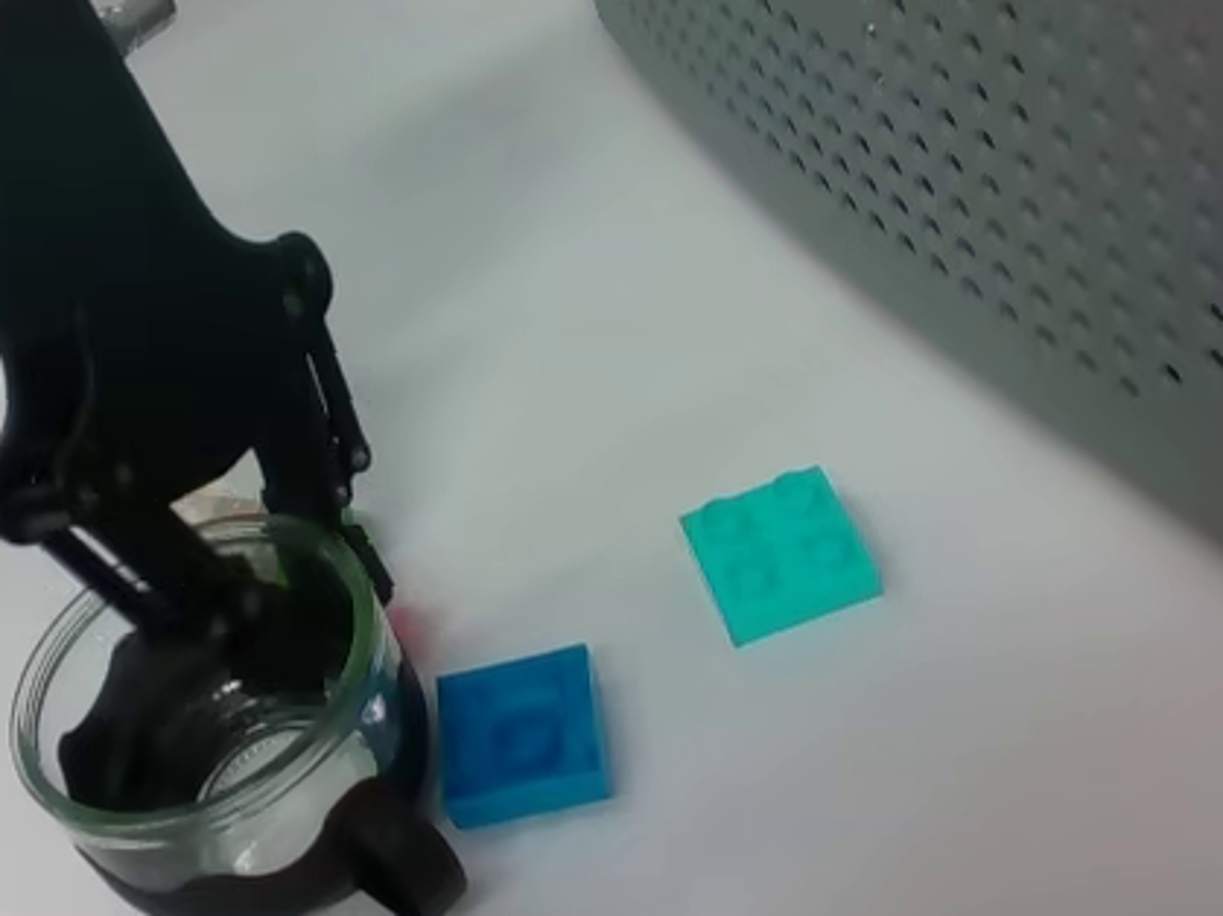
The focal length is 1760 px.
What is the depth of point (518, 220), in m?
0.494
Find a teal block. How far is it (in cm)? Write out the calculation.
Position in the image: (783, 558)
Opposite edges: (708, 580), (854, 527)
Span in the image = sqrt((854 - 708)^2 + (580 - 527)^2) = 155 px
True span ≈ 3.1 cm
Depth = focal length * true span / span in the image = 1760 * 3.1 / 155 = 35.2 cm
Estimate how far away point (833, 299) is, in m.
0.426
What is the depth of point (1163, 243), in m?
0.289
